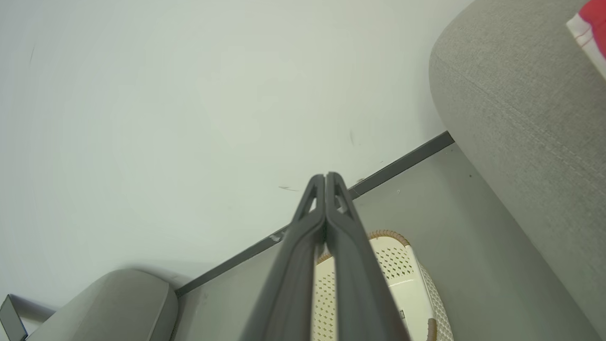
[request] depth from camera for the spot at <444, 15>
Give it in centimetres.
[reply] About 47.6 cm.
[request] So is the spot at <520, 189> further from the camera than 17 cm, would you say?
[reply] Yes.
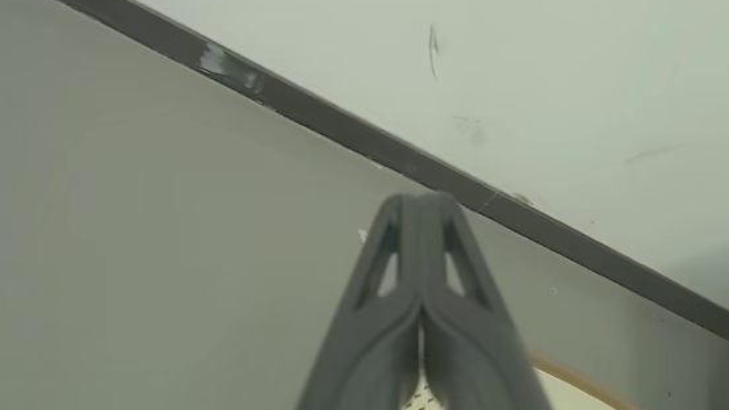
[request] depth from camera for the spot at <707, 287>
Give it in centimetres.
[reply] About 79.5 cm.
[request] So is the spot at <325, 95> further from the camera than 100 cm, would you say?
[reply] No.
